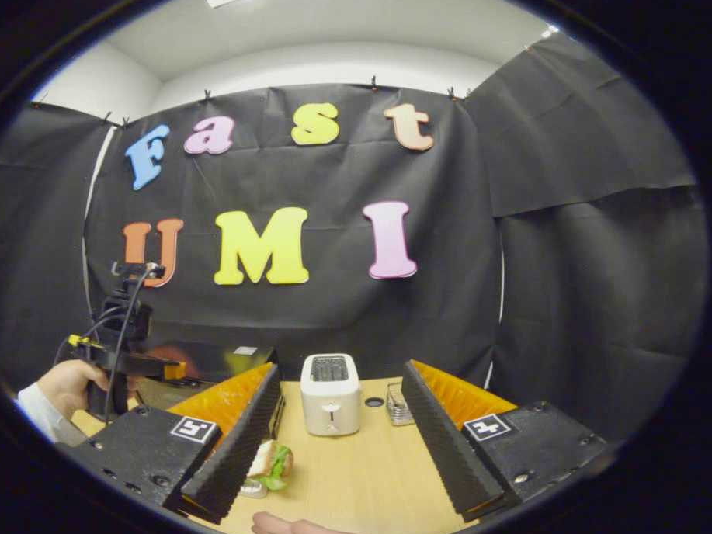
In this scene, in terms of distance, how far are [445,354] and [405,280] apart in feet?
1.242

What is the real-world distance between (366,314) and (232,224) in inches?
24.25

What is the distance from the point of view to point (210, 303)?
31.98 inches

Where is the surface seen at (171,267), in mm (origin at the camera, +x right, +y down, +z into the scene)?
(-719, 0, 790)

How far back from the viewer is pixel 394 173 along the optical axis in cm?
90.5

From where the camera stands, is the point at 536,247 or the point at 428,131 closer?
the point at 536,247

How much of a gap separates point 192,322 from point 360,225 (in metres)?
0.768

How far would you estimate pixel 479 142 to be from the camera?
3.077 ft

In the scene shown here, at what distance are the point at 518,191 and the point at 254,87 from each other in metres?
1.296

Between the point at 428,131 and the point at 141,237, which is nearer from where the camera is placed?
the point at 141,237

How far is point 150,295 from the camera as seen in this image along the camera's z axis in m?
0.772

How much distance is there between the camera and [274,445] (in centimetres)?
29.7

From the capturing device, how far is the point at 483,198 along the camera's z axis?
925 millimetres

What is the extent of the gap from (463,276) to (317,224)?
59.3cm

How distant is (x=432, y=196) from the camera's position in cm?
88.8

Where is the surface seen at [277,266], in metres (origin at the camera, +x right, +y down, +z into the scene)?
(-0.273, -0.002, 0.846)

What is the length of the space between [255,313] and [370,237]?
51.4cm

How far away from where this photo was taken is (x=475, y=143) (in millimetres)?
937

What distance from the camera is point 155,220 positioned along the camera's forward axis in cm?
76.9

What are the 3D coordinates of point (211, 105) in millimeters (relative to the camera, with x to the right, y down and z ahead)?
(-661, -891, 800)
